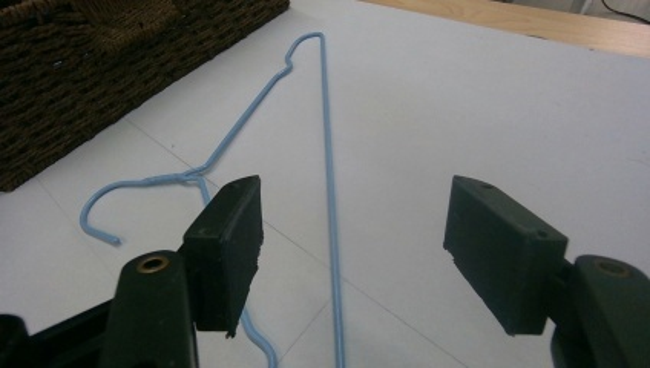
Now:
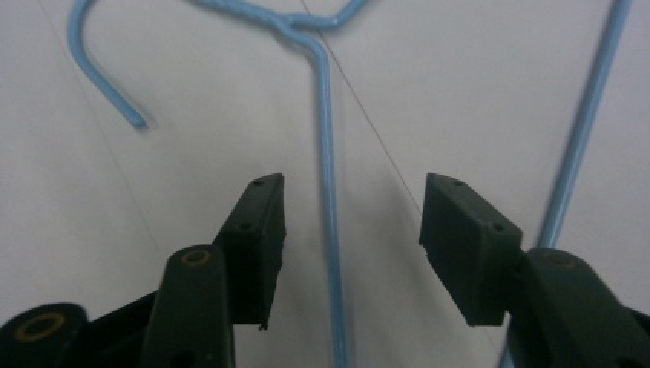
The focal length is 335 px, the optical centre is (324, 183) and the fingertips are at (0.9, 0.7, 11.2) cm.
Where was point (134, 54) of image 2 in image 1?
[113, 216]
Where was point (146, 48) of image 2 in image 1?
[119, 211]
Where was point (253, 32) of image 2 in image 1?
[170, 187]
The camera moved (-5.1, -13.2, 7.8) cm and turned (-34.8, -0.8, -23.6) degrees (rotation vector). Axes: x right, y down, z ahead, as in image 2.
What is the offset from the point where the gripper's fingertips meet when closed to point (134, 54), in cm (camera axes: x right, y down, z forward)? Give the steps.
Same point in image 1: (113, 216)
Lens distortion: small
With the camera's turn undone = (113, 216) rotated by (34.8, 0.8, 23.6) degrees = (125, -113)
Parallax in y = -113 - 54 = -167 px
Pixels from centre = -113 - 183 = -296 px
Depth = (focal length * move down - pixels from centre * move ahead) / parallax = (335 * (-13.2) - (-296) * 7.8) / (-167) = (-4422 - (-2308.8)) / (-167) = -2113.2 / (-167) = 12.7 cm
Right of the camera = (x - centre x) * depth / focal length = (134 - 324) * 12.7 / 335 = -7.2 cm
Down from the camera = (y - centre y) * depth / focal length = (54 - 183) * 12.7 / 335 = -4.9 cm
From the fingertips = (right, down, depth) - fingertips = (-7.2, -4.9, 12.7) - (0.9, 0.7, 11.2) = (-8.1, -5.6, 1.5) cm
Between the fingers? no
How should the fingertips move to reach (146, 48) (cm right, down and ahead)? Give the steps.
Same point in image 1: (119, 211)
Lens distortion: small
With the camera's turn undone = (119, 211) rotated by (34.8, 0.8, 23.6) degrees = (132, -118)
Parallax in y = -118 - 48 = -166 px
Pixels from centre = -118 - 183 = -301 px
Depth = (focal length * move down - pixels from centre * move ahead) / parallax = (335 * (-13.2) - (-301) * 7.8) / (-166) = (-4422 - (-2347.8)) / (-166) = -2074.2 / (-166) = 12.5 cm
Right of the camera = (x - centre x) * depth / focal length = (146 - 324) * 12.5 / 335 = -6.6 cm
Down from the camera = (y - centre y) * depth / focal length = (48 - 183) * 12.5 / 335 = -5.0 cm
From the fingertips = (right, down, depth) - fingertips = (-6.6, -5.0, 12.5) - (0.9, 0.7, 11.2) = (-7.5, -5.7, 1.3) cm
Between the fingers? no
